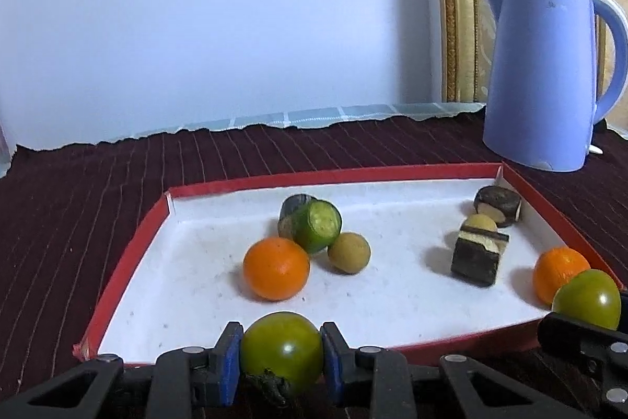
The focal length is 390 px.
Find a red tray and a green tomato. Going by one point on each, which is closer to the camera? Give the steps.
Red tray: at (127, 267), depth ~ 25.8 cm
Green tomato: at (281, 352), depth ~ 13.0 cm
Depths: 13.0 < 25.8
Answer: green tomato
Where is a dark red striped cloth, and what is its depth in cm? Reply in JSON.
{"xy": [23, 230], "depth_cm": 38.5}
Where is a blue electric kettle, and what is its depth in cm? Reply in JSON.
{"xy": [541, 72], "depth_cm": 34.9}
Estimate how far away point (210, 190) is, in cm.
33.6
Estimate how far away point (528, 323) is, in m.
0.171
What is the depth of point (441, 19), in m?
0.646
